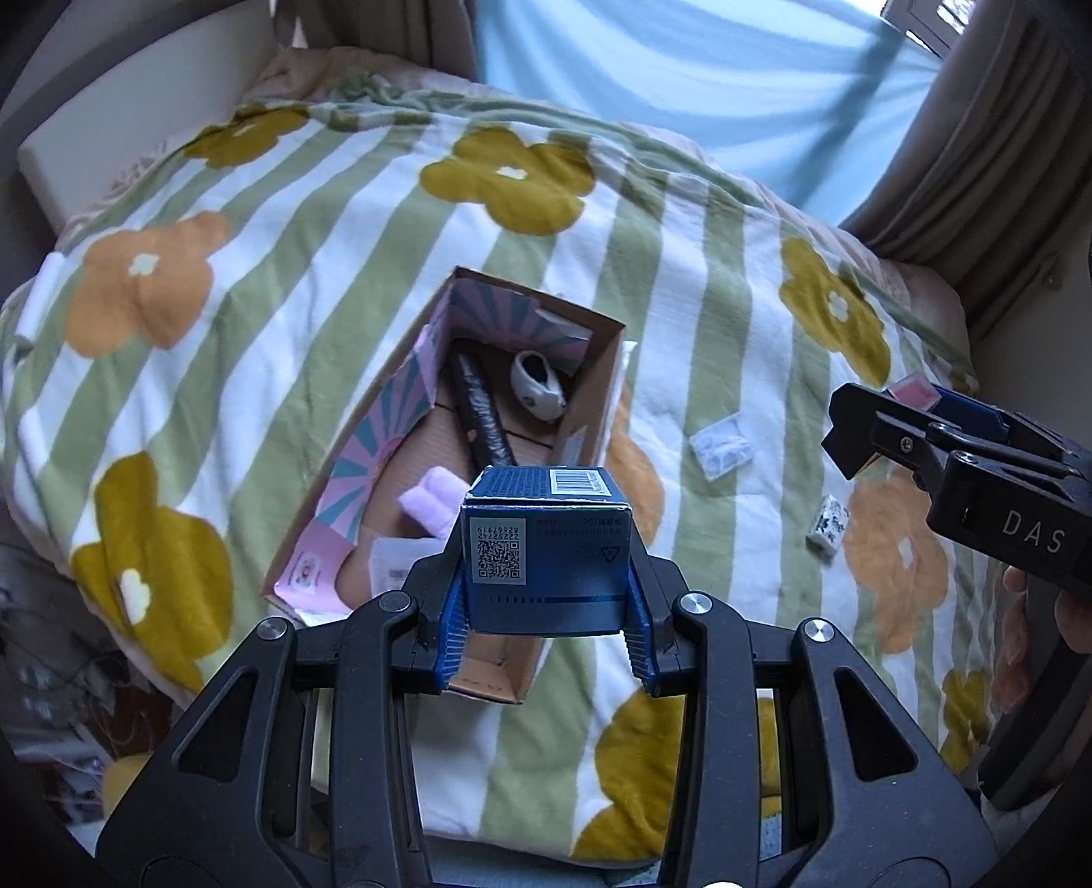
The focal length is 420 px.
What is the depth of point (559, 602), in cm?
8.8
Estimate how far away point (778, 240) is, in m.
0.60
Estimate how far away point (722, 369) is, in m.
0.49
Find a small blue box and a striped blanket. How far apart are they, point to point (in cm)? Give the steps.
Small blue box: at (544, 531), depth ≈ 8.7 cm
Striped blanket: at (191, 356), depth ≈ 33.0 cm
Offset across the image ≈ 39.6 cm
Depth offset = 33.0 - 8.7 = 24.3 cm
Straight-line distance = √(offset across the image² + depth offset²) = √(39.6² + 24.3²) = 46.5 cm
